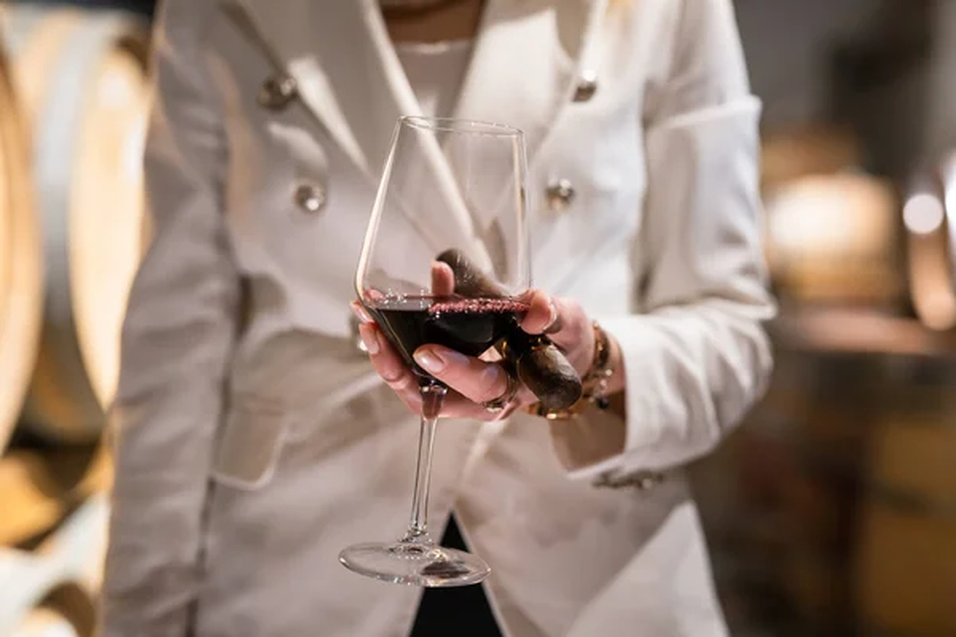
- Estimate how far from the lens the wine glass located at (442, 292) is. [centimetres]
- 74.3 centimetres
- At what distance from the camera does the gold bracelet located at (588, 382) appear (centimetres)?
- 86.1 centimetres
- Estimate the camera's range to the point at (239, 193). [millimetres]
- 956 millimetres
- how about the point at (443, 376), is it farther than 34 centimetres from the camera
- yes
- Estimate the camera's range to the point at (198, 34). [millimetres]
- 977 millimetres
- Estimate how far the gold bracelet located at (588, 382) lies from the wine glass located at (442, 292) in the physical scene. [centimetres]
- 14.7 centimetres
